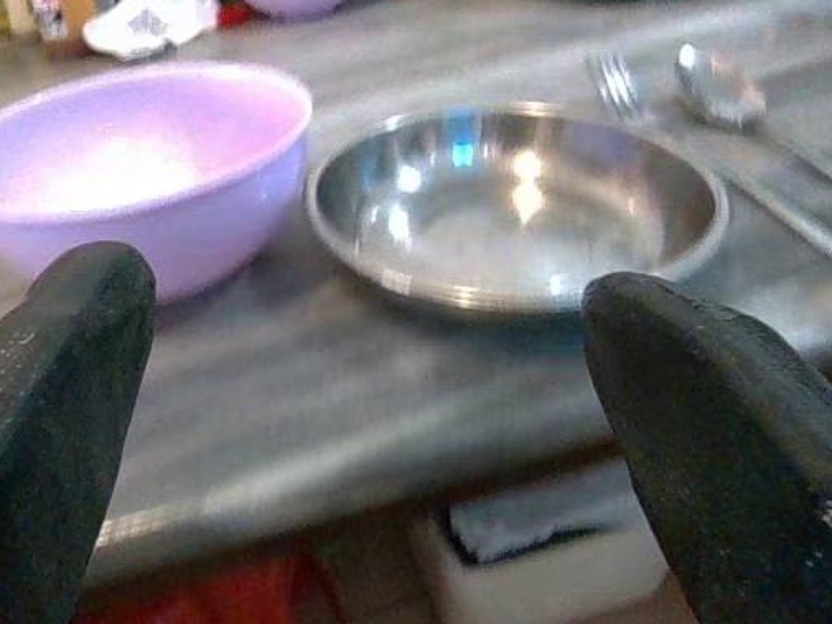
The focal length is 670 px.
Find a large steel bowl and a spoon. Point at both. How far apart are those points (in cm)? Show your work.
Large steel bowl: pixel (472, 209), depth ≈ 29.7 cm
Spoon: pixel (720, 91), depth ≈ 36.8 cm
Difference in the image plane ≈ 16.9 cm
Depth difference = 36.8 − 29.7 = 7.1 cm
Distance = √(difference in the image plane² + depth difference²) = √(16.9² + 7.1²) = 18.3 cm
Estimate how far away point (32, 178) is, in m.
0.286
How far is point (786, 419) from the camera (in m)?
0.062
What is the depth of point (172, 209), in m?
0.213
